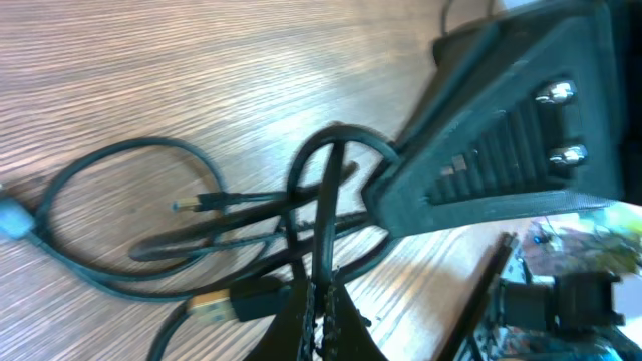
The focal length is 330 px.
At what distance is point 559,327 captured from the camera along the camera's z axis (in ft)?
1.30

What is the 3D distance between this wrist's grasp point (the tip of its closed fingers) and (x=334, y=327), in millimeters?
29

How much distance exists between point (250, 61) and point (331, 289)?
0.765 ft

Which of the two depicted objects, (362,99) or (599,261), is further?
(599,261)

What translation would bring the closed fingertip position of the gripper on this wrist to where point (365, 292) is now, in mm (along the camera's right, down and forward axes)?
(45, 77, 231)

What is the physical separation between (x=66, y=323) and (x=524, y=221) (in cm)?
72.3

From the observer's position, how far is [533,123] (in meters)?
0.10

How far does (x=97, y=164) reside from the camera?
0.19 metres

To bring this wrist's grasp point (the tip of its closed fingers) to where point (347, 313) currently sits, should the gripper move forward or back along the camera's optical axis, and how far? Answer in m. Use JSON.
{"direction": "back", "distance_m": 0.023}

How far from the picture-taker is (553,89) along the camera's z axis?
0.10 meters

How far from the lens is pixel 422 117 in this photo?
0.350 ft

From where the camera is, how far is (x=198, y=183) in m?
0.23

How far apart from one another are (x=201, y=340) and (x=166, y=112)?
0.16 metres

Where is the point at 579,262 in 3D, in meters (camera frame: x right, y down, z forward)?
(1.668, 0.522, 2.084)

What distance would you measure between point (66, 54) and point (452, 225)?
226 mm

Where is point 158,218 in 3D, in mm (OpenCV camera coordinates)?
(-105, 24, 210)

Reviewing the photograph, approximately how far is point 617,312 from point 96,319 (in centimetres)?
48.0

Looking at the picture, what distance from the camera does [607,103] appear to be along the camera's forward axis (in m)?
0.10

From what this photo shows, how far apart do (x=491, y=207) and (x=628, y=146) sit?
0.150 ft

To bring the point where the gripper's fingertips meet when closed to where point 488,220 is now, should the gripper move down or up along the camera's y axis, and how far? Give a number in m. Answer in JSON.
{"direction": "up", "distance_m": 0.021}

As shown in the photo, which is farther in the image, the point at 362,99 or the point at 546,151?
the point at 362,99

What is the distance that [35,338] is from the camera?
16.5 centimetres

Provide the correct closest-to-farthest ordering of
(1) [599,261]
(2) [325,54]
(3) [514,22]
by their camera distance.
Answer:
(3) [514,22] < (2) [325,54] < (1) [599,261]

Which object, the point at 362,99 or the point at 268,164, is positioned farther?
the point at 362,99

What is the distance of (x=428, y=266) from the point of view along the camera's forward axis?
407 mm

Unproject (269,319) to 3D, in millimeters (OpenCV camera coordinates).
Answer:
(-41, 107, 253)

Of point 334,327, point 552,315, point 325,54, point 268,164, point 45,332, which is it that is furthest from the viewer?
point 552,315
